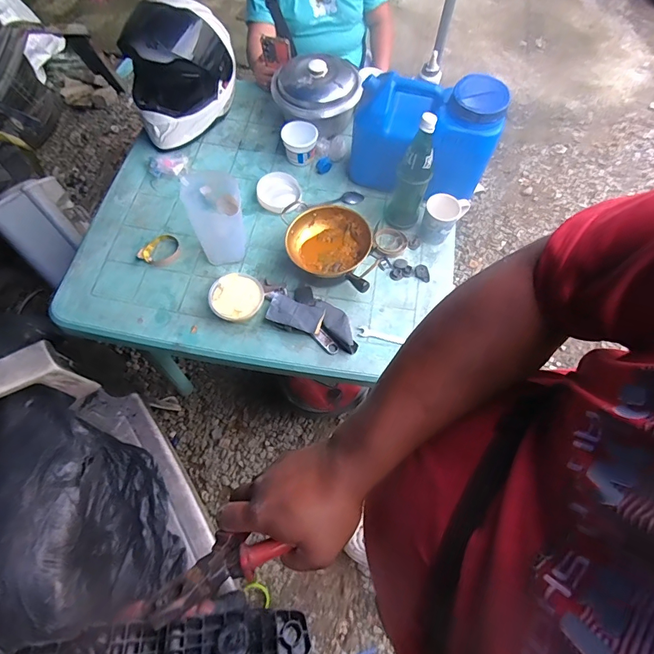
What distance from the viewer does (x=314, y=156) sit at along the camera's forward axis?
1096 mm

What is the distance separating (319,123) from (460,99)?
0.368 metres

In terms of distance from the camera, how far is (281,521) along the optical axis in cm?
35.9

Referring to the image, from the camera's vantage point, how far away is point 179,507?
100.6 cm

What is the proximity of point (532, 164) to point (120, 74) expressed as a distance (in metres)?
2.083

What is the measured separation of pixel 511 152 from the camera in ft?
6.681

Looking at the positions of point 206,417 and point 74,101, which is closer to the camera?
point 206,417

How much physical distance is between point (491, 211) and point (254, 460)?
1.501 m

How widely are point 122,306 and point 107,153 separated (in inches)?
56.26

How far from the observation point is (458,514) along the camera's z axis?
1.003 ft

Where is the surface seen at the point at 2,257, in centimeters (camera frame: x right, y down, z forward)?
(-119.0, -25.5, 149.7)

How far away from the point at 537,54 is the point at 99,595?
9.827 ft

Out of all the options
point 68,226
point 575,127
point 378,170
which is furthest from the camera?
point 575,127

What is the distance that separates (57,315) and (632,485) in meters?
1.007

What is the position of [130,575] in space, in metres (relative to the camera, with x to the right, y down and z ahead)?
(-0.435, 0.552, 0.906)

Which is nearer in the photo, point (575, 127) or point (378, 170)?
point (378, 170)

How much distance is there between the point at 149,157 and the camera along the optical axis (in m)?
1.068

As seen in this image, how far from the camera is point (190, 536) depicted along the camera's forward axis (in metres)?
0.981

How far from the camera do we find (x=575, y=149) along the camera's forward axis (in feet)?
6.745

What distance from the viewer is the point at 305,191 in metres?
1.064

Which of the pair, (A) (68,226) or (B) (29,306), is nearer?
(A) (68,226)

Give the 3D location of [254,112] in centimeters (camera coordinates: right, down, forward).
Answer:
(-20.8, -61.3, 116.6)

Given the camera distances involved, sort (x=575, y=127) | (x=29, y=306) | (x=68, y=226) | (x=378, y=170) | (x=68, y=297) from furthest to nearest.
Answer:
(x=575, y=127) > (x=29, y=306) > (x=68, y=226) > (x=378, y=170) > (x=68, y=297)
